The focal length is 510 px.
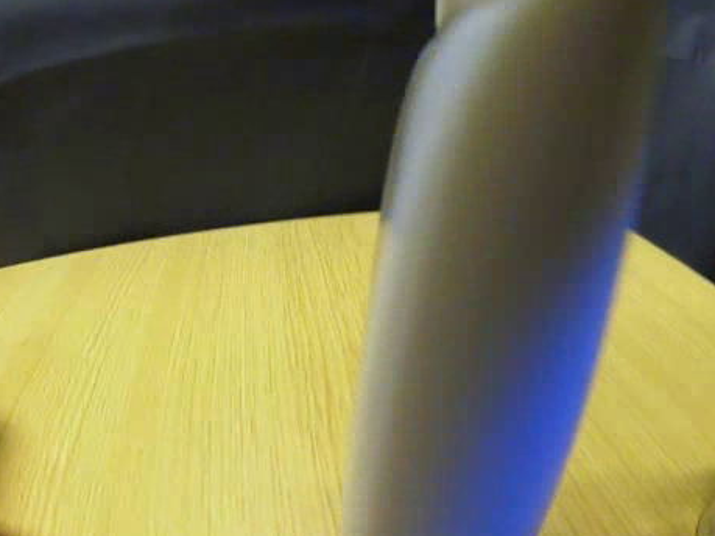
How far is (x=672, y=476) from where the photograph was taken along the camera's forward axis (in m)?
0.147

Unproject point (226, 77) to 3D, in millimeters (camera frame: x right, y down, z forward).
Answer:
(-98, -162, 331)

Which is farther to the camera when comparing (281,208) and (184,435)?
(281,208)

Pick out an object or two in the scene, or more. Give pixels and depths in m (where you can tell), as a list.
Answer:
- upright white tube (496,301)
- worktop (167,360): 0.236 m

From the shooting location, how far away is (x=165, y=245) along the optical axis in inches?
14.69

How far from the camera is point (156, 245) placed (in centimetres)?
37.4

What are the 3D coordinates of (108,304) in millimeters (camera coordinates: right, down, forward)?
(-164, 20, 295)

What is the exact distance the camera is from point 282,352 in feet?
0.779

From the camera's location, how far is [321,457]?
0.567 feet

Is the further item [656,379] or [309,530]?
[656,379]

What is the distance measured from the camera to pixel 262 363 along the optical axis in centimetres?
23.0

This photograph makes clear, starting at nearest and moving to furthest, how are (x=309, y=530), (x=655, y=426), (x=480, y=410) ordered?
(x=480, y=410)
(x=309, y=530)
(x=655, y=426)

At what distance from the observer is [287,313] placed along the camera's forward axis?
272 mm

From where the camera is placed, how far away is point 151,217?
0.377 m

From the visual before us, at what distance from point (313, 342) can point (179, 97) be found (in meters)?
0.235

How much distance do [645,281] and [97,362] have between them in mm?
348

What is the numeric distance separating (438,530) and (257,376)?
16.5 centimetres

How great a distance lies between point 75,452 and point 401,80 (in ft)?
1.143
